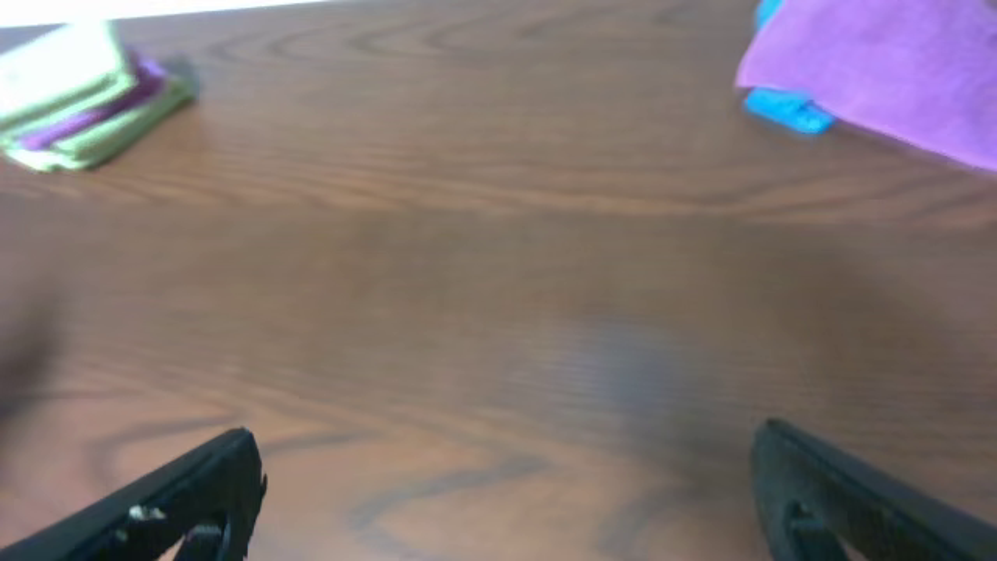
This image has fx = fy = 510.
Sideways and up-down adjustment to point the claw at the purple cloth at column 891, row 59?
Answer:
27.8 cm to the right, then 6.5 cm up
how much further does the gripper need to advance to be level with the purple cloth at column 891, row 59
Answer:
Approx. 31.4 cm
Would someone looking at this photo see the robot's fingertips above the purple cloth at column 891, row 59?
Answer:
No
